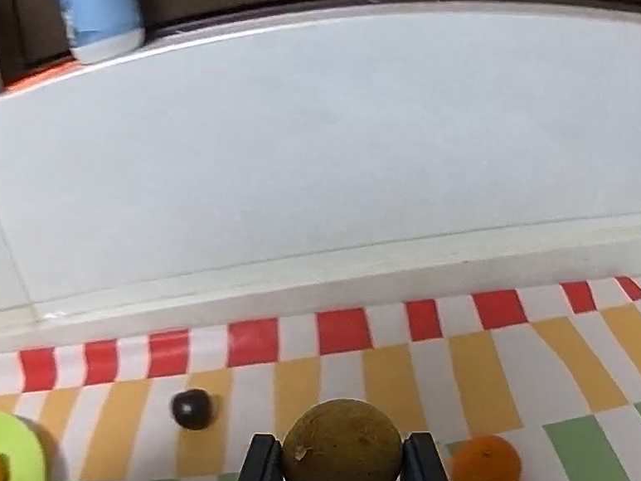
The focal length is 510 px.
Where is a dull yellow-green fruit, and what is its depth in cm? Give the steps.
Location: (344, 450)
Edge pixels: (282, 454), (400, 454)
Size in pixels = 400 - 282 = 118 px
Real size ≈ 2.7 cm
Distance = focal length * real size / size in pixels = 510 * 2.7 / 118 = 11.7 cm
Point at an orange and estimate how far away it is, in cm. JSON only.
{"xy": [488, 465], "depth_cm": 26.4}
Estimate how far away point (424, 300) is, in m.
0.433
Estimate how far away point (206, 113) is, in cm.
34.6
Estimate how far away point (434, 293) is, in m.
0.433
